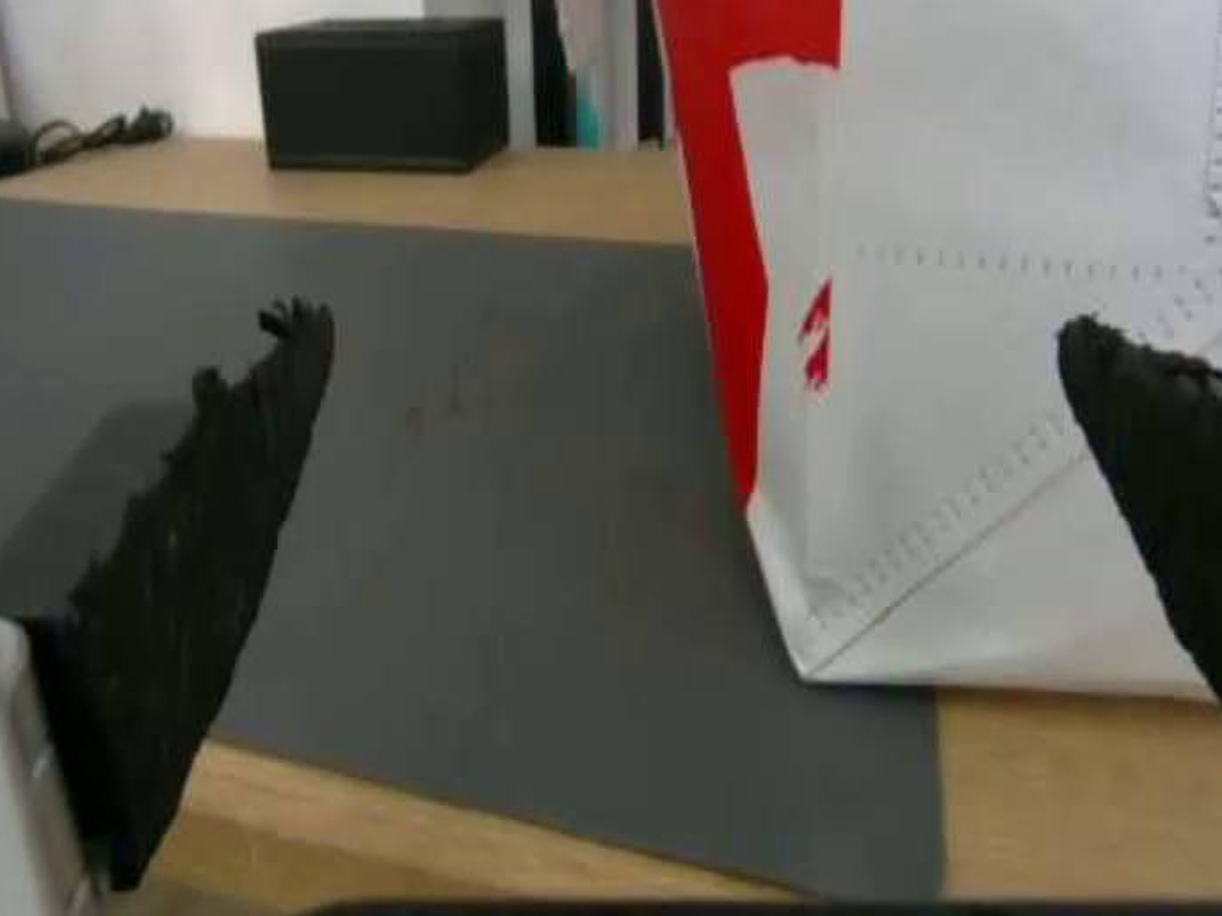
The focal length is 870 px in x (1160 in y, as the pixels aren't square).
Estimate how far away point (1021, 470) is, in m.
0.24
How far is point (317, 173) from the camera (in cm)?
82.1
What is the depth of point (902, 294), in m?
0.23
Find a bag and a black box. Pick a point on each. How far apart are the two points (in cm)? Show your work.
Bag: pixel (1066, 0), depth ≈ 20.9 cm
Black box: pixel (361, 93), depth ≈ 78.3 cm
Offset in the image plane ≈ 35.8 cm
Depth offset = 78.3 - 20.9 = 57.4 cm
Total distance = sqrt(offset in the image plane^2 + depth offset^2) = sqrt(35.8^2 + 57.4^2) = 67.6 cm
